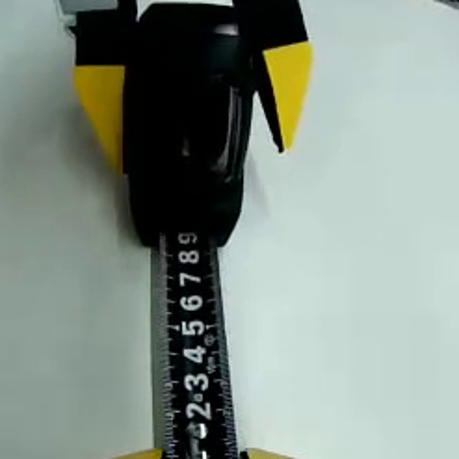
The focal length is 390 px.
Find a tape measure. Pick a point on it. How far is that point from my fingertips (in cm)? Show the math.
Where the fingertips would meet: pixel (221, 447), depth ≈ 12.5 cm
Tape measure: pixel (199, 448), depth ≈ 11.8 cm
Forward = object depth - fingertip depth = 11.8 - 12.5 = -0.7 cm
Right of the fingertips ≈ -0.7 cm
Down from the fingertips ≈ -0.3 cm
Straight-line distance = √(forward² + right² + down²) = √((-0.7)² + (-0.7)² + (-0.3)²) = 1.0 cm
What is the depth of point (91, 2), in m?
0.12
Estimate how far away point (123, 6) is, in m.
0.12
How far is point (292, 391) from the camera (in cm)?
14.3
